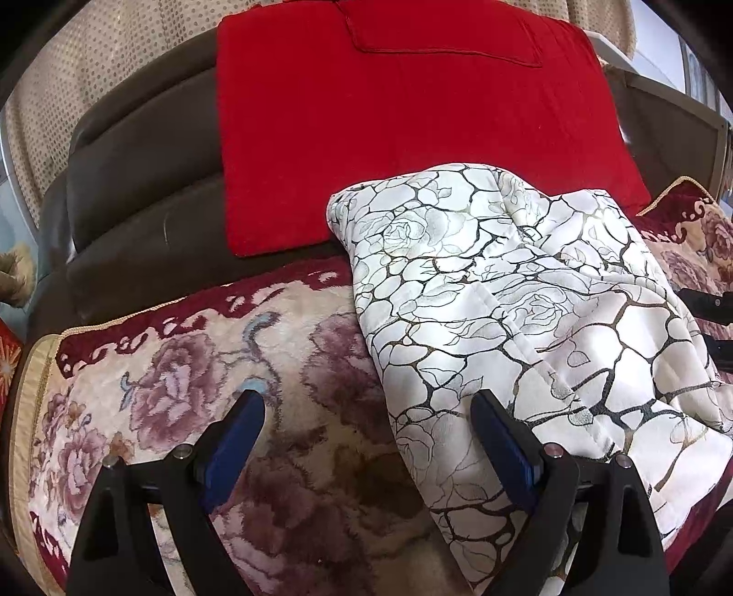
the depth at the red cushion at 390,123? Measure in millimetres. It's 333 millimetres away.
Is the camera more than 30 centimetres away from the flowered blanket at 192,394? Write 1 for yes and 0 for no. 0
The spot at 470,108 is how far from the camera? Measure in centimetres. It's about 32.6 centimetres away.
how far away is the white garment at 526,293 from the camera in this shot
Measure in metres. Maybe 0.143 metres.
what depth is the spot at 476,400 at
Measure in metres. About 0.103 metres.
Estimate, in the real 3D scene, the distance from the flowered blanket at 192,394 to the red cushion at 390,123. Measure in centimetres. That's roughly 41.3 centimetres.
